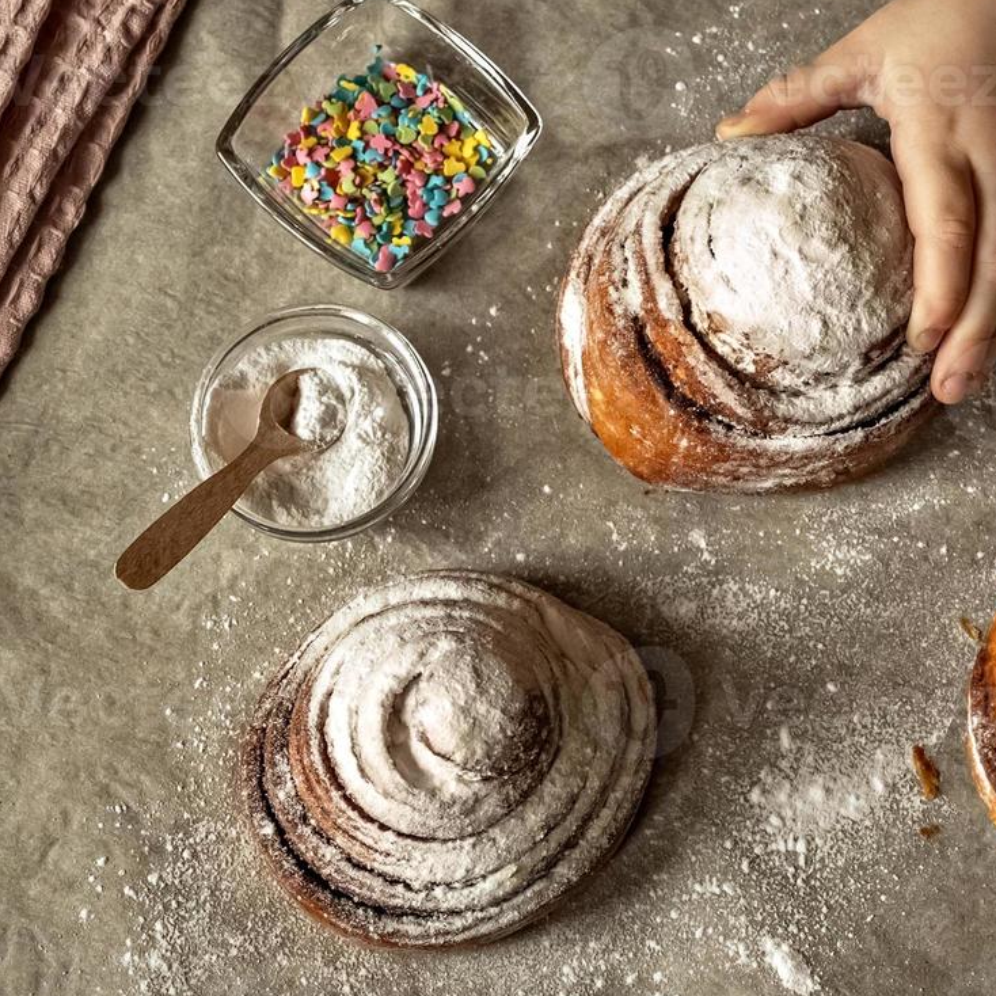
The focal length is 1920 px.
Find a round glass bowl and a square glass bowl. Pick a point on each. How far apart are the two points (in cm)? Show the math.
Round glass bowl: pixel (396, 371), depth ~ 53.4 cm
Square glass bowl: pixel (352, 56), depth ~ 54.1 cm
Gap across the image ~ 9.0 cm
Depth gap = 54.1 - 53.4 = 0.7 cm
Distance = sqrt(gap across the image**2 + depth gap**2) = sqrt(9.0**2 + 0.7**2) = 9.0 cm
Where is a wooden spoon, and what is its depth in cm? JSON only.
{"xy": [217, 491], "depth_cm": 50.2}
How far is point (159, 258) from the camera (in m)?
0.543
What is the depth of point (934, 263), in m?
0.476
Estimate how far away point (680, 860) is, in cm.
52.1
